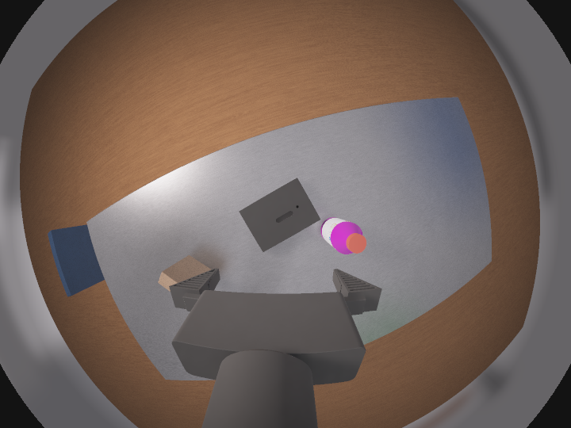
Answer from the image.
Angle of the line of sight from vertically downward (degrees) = 4
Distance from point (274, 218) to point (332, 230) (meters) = 0.123
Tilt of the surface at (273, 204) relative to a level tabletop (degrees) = 0
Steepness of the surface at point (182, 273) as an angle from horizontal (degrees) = 90
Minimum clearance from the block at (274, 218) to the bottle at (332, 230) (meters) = 0.015
